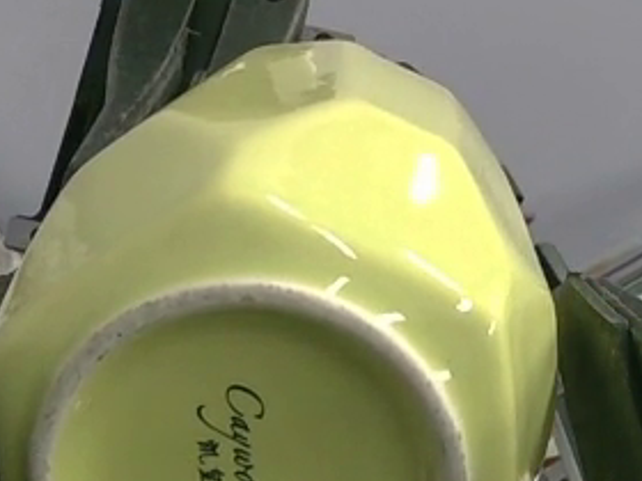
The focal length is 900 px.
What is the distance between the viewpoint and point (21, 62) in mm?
816

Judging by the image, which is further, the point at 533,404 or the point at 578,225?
the point at 578,225

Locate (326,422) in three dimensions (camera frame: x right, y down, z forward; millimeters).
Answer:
(1, 20, 99)

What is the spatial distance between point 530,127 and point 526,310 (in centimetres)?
75.2

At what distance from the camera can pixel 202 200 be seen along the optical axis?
97 mm

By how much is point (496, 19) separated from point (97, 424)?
2.446 ft

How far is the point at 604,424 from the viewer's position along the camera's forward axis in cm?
12.9

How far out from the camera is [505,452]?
0.331 ft

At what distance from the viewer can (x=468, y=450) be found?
9.8cm

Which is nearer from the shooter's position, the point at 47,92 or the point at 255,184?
the point at 255,184

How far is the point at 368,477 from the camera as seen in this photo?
0.332ft

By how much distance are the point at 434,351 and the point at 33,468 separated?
4.6 cm

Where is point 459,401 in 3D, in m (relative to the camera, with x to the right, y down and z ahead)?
(0.015, 0.017, 0.097)

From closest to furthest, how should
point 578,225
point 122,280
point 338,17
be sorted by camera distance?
point 122,280 → point 338,17 → point 578,225

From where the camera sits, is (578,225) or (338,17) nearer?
(338,17)

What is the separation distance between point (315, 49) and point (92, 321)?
91 mm

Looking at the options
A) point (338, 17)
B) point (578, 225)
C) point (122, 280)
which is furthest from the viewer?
point (578, 225)

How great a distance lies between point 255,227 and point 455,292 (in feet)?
0.07

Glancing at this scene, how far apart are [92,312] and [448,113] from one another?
0.08 metres

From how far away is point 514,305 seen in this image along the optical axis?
0.351 feet

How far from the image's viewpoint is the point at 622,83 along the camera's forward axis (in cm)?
81.4

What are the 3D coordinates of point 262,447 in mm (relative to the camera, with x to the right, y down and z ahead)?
(-6, 23, 101)

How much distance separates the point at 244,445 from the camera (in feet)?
0.33
